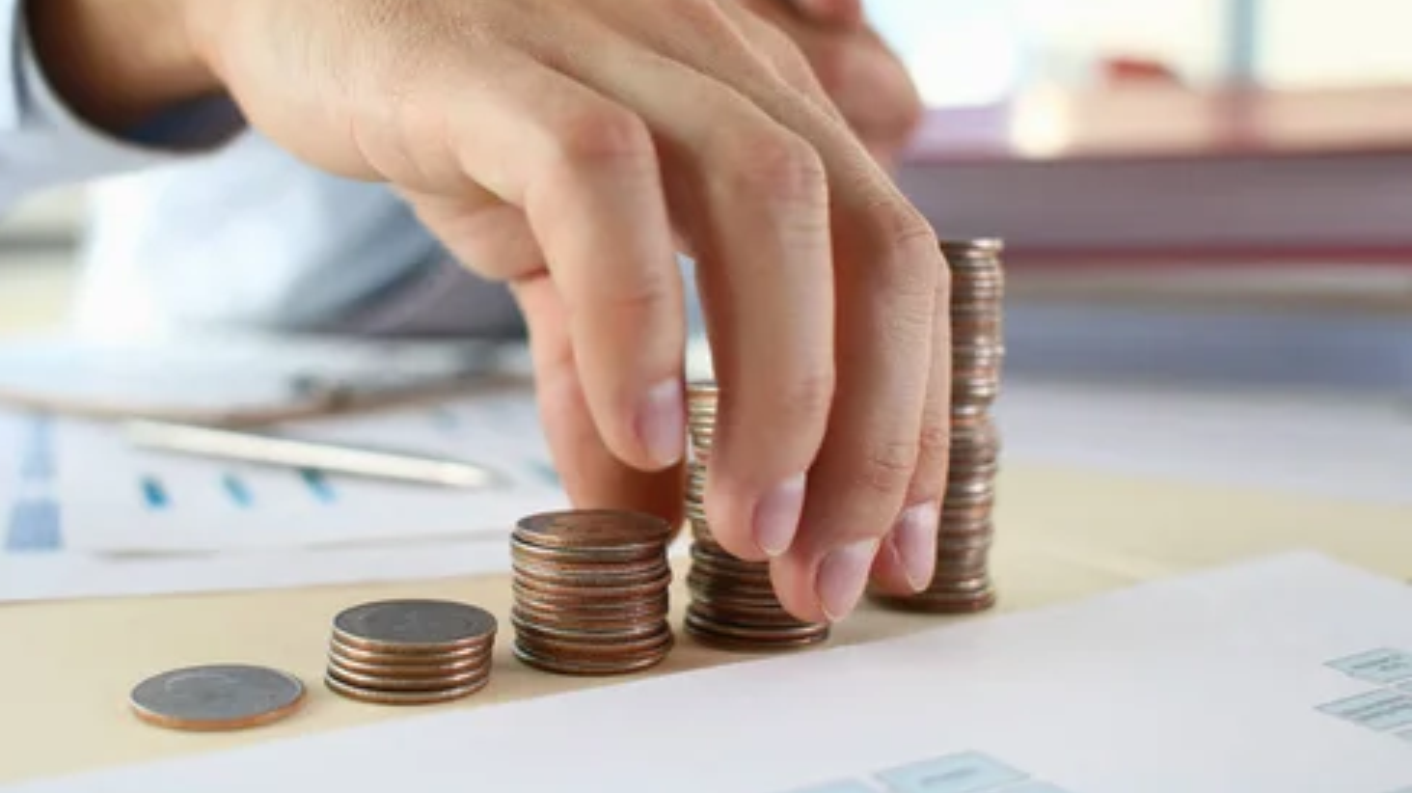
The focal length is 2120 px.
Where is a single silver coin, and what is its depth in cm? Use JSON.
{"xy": [218, 698], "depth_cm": 32.5}
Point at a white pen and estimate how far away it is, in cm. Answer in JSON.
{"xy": [308, 455], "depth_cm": 47.3}
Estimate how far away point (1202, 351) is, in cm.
64.1
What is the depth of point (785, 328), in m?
0.335
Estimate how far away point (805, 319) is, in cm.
33.6
